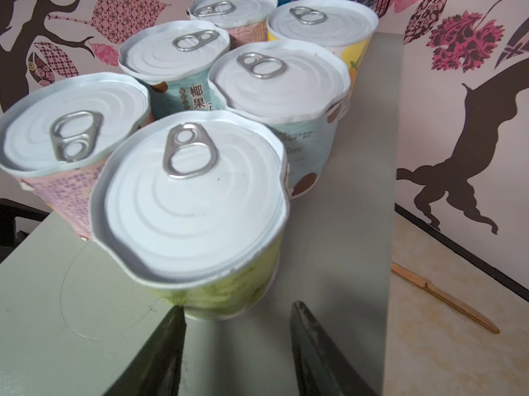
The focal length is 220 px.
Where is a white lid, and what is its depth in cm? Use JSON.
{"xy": [350, 23], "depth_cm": 15.4}
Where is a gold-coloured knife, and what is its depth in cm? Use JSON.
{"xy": [398, 270], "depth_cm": 44.6}
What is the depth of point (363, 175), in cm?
15.4
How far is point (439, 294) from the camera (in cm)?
41.8
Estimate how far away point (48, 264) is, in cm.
13.2
